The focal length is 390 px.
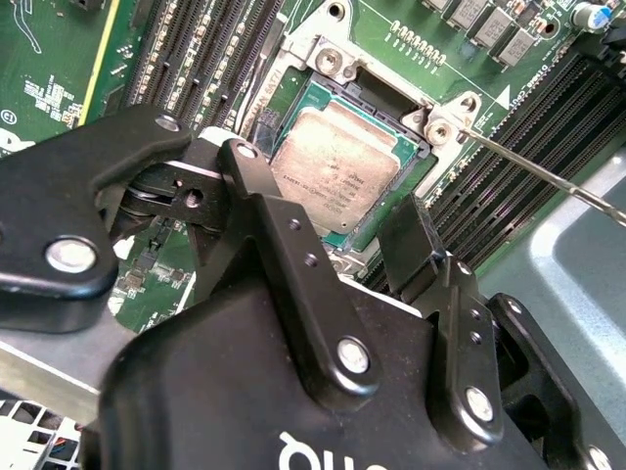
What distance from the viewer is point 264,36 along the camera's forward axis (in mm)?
125

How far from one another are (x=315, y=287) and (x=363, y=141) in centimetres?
7.9

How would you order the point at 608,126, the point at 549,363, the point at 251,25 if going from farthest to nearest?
the point at 608,126 > the point at 251,25 > the point at 549,363

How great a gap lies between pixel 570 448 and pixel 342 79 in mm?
117

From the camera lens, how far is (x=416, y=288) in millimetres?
122

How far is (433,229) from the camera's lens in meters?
0.14

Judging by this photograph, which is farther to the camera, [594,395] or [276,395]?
[594,395]

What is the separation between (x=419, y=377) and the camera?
7.8cm

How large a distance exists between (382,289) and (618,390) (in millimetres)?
93

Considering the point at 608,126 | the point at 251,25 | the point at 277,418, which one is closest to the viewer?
the point at 277,418

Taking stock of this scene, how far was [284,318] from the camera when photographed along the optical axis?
7.2cm

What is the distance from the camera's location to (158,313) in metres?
0.20

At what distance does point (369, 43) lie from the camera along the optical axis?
0.418 feet

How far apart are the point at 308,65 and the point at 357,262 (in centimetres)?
8.6

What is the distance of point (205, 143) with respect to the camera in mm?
117

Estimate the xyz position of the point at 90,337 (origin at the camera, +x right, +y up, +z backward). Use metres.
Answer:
(-0.035, -0.016, -0.061)

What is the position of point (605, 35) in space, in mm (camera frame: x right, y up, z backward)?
(92, 61, -119)

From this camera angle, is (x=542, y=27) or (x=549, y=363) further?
(x=542, y=27)

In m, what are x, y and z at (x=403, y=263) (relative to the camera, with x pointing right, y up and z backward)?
(0.031, -0.010, -0.132)

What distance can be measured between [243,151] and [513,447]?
0.10 metres

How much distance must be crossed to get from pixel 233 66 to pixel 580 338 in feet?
0.50

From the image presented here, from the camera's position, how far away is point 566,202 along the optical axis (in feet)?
0.54

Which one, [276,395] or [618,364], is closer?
[276,395]
